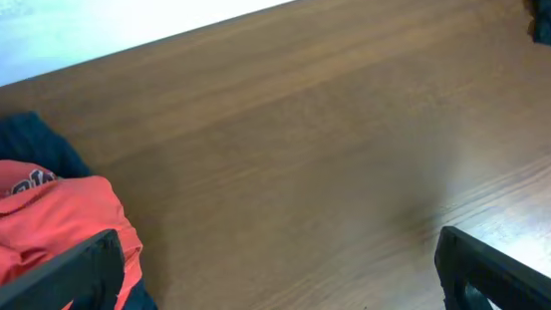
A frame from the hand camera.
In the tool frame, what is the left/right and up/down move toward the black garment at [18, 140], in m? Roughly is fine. Go 0.30 meters to the left and 0.10 meters down.
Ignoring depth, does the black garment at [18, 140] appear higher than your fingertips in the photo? Yes.
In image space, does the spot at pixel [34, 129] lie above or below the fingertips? The spot at pixel [34, 129] appears above the fingertips in the camera image.
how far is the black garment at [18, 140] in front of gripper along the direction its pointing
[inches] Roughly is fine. 10 inches in the pointing direction.
